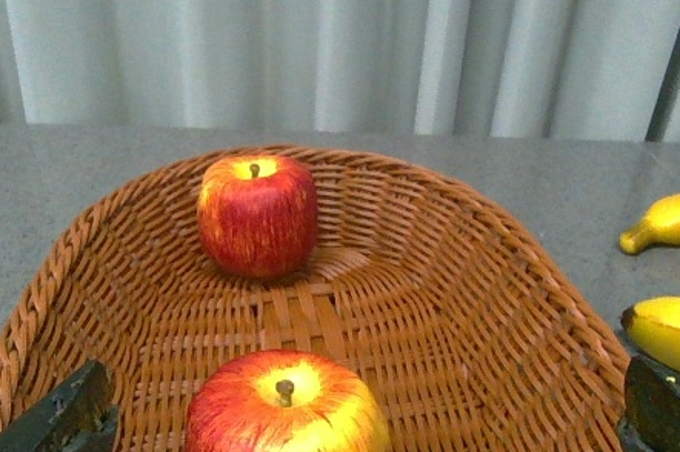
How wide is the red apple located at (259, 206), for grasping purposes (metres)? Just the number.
0.066
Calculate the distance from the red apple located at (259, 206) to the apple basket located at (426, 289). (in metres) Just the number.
0.113
